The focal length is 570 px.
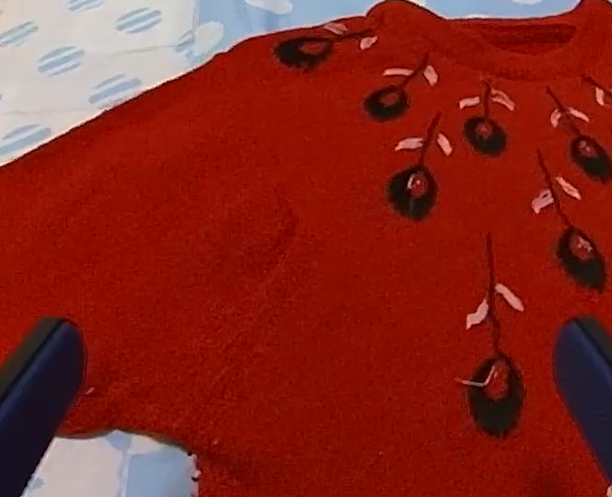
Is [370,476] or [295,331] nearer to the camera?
[370,476]

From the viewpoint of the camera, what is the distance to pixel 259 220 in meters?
0.22

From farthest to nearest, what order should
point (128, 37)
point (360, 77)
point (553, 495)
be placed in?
point (128, 37), point (360, 77), point (553, 495)

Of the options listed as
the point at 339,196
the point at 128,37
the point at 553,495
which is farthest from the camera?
the point at 128,37

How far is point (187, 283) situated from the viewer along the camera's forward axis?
203 millimetres

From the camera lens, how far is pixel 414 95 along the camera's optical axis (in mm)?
271

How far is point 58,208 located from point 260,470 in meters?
0.14

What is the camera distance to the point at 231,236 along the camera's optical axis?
216 mm

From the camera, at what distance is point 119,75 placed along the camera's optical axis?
0.967 ft

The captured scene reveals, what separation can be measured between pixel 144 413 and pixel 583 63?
0.29 metres

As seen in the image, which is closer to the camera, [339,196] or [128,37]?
[339,196]

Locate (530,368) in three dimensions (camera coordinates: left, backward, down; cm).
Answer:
(-7.5, -17.8, 4.3)

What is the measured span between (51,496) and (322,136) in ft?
0.61

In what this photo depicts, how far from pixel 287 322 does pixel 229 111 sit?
0.378ft

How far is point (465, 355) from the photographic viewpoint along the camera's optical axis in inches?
7.19

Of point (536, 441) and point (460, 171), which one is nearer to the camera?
point (536, 441)

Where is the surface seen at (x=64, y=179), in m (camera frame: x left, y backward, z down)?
(0.109, -0.238, -0.028)

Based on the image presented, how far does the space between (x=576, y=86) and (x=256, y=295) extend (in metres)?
0.21

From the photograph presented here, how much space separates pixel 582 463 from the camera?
0.15 m

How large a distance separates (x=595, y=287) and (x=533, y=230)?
0.04 m

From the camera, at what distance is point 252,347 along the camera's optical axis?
0.19 meters

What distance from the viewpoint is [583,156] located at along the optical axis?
242 mm

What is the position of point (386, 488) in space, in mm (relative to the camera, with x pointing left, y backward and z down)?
(-23, -156, 72)
